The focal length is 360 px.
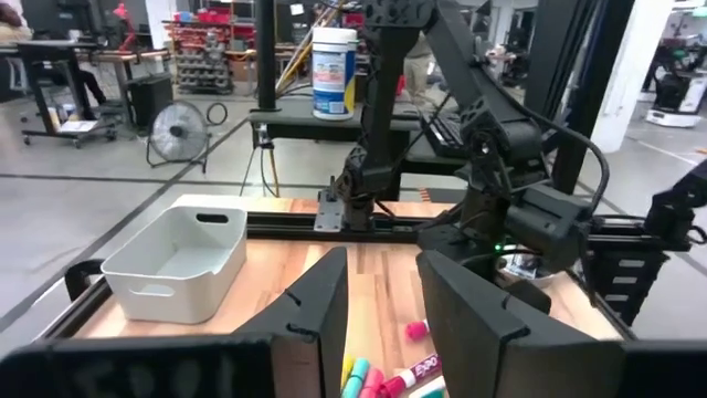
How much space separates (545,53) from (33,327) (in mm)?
3840

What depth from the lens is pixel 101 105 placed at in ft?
12.386

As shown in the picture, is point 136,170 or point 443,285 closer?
point 443,285

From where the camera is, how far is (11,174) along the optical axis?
2.909 metres

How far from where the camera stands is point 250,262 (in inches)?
23.76

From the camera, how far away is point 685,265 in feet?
6.784

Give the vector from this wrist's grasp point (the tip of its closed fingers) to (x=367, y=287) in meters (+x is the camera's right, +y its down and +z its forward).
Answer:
(0.006, 0.114, 0.446)

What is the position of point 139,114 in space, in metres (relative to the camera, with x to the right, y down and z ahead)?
(-2.194, -0.888, 3.587)

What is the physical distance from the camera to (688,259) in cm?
213.9

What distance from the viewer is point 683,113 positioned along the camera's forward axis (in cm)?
436.2

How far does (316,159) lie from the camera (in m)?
3.363

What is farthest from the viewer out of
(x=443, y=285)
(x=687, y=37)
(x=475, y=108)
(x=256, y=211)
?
(x=687, y=37)

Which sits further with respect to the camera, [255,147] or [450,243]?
[255,147]

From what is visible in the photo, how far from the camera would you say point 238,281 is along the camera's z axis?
557 mm

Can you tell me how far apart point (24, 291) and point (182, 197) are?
1594 millimetres

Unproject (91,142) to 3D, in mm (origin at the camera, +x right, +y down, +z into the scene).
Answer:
(-2748, -623, 3662)

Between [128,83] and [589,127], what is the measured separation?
4023 mm

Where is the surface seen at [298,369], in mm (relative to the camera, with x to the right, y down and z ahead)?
(-8, 23, 48)

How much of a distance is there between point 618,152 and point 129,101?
16.833ft

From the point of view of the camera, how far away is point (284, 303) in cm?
7.1

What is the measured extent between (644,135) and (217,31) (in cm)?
559.3

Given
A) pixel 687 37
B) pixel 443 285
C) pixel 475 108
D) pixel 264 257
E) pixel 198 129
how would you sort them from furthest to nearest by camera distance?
pixel 687 37 → pixel 198 129 → pixel 264 257 → pixel 475 108 → pixel 443 285

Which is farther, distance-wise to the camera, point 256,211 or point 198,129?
point 198,129

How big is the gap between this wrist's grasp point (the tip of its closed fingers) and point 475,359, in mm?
43

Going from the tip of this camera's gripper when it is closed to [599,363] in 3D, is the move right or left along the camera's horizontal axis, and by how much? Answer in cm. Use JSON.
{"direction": "right", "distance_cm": 1.8}

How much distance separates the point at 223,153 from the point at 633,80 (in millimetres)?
4058

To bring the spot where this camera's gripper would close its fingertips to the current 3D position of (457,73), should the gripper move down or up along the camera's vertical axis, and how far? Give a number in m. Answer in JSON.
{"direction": "up", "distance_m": 0.165}
